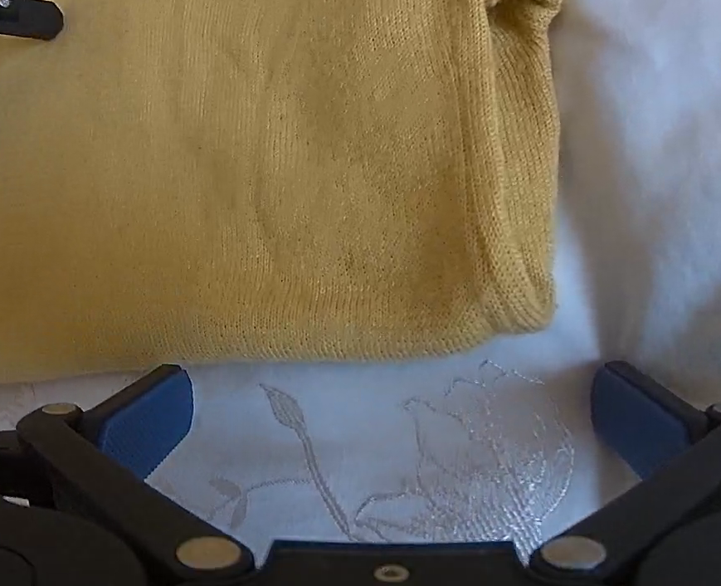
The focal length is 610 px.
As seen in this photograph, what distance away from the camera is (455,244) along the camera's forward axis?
0.432 ft

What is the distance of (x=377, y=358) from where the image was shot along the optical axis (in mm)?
138

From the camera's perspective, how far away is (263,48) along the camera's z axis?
0.575 feet

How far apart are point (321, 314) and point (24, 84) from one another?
0.675 ft

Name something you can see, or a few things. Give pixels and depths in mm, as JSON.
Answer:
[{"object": "garment", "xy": [255, 100], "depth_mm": 174}]

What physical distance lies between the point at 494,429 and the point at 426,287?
3.4 cm

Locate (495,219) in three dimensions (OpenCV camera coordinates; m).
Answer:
(0.028, -0.015, 0.127)

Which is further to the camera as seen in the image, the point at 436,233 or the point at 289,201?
the point at 289,201

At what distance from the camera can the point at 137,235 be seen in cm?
18.8

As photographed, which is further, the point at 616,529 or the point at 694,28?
the point at 694,28

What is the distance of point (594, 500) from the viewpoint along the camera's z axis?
0.379 feet

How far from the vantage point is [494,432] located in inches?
4.94

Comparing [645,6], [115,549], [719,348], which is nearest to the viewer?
[115,549]

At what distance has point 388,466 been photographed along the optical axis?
0.134 meters

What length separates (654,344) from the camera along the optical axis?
0.367ft

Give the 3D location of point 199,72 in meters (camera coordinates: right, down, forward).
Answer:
(-0.053, -0.071, 0.188)

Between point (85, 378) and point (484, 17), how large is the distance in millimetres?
163
